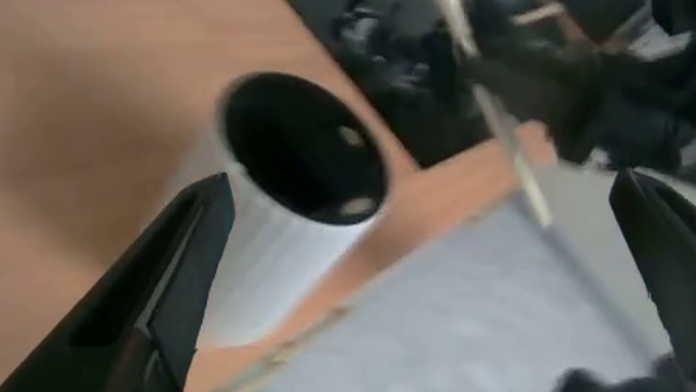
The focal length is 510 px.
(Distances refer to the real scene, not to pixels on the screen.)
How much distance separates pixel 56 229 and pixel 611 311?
7.576 feet

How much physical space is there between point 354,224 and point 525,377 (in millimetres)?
1910

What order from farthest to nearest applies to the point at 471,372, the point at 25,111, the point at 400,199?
the point at 471,372, the point at 400,199, the point at 25,111

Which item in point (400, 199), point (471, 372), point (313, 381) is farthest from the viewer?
point (471, 372)

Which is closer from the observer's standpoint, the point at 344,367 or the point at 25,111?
the point at 25,111

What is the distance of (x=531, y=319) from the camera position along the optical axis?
6.961ft

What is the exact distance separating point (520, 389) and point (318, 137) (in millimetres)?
1862

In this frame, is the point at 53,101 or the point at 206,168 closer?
the point at 206,168

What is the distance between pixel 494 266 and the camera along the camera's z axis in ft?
6.990

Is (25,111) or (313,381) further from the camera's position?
(313,381)

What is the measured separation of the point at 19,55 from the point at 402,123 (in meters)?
0.524

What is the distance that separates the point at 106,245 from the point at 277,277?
0.574 feet

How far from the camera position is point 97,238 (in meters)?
0.450

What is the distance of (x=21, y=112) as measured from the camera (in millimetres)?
484

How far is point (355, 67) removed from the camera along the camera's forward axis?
86.2cm

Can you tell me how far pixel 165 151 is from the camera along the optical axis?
21.37 inches

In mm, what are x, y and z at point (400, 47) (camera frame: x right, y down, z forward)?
(106, -292, 997)

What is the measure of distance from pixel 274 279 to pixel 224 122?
0.120m

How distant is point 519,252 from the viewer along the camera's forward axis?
2.261 m

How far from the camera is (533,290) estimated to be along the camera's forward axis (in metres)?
2.225

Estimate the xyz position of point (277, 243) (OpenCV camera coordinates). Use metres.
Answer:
(-0.047, 0.032, 0.346)

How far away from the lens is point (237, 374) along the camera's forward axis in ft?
1.408

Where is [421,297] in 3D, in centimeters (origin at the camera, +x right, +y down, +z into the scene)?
(26.7, 37.0, 180.6)
